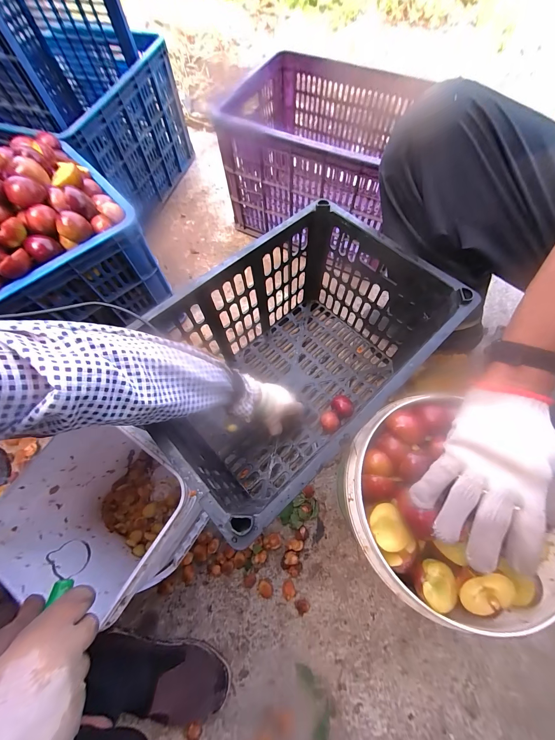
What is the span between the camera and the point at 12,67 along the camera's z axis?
521 mm

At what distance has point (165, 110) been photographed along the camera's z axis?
85.5cm

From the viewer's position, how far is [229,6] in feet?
4.908

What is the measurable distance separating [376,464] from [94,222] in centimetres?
60.3

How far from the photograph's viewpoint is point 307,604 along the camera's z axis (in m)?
0.494

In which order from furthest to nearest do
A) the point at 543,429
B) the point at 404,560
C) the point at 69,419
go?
the point at 404,560
the point at 543,429
the point at 69,419

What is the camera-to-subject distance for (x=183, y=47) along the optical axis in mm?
1433

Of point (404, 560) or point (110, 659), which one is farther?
point (110, 659)

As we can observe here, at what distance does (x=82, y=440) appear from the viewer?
432mm

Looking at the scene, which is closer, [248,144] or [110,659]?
[110,659]

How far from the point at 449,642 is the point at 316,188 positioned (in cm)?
96.7

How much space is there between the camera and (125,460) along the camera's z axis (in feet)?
1.816

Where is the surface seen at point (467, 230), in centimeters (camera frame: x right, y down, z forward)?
(29.9, -21.9, 41.9)

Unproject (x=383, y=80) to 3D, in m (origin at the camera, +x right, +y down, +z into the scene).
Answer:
(0.278, -0.761, 0.700)

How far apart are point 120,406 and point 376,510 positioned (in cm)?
31.2

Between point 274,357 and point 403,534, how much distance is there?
462 mm

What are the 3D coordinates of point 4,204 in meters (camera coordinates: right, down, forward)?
(-0.424, -0.256, 0.414)

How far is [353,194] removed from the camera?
2.038 feet

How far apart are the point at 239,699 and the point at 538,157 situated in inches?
37.22

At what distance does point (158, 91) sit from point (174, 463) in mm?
1090

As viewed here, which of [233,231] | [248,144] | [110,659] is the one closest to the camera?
[110,659]

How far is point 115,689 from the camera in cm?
40.5

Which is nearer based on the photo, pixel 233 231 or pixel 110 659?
pixel 110 659
